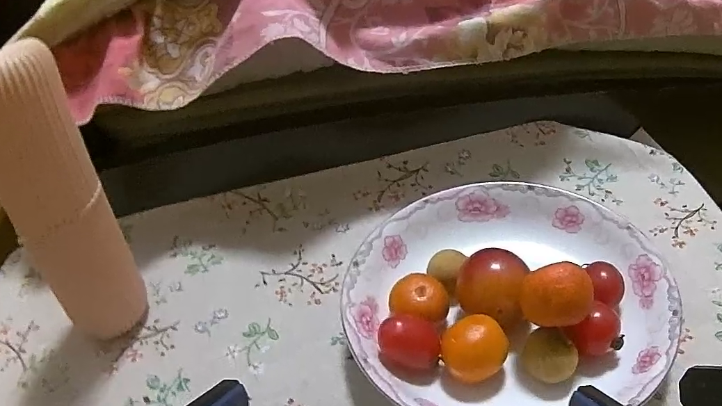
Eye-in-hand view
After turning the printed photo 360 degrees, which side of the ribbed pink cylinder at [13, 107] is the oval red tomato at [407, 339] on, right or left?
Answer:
right
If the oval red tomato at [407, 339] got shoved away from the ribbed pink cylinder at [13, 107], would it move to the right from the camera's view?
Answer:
yes
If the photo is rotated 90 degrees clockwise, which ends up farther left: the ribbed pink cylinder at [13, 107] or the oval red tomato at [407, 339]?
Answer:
the oval red tomato
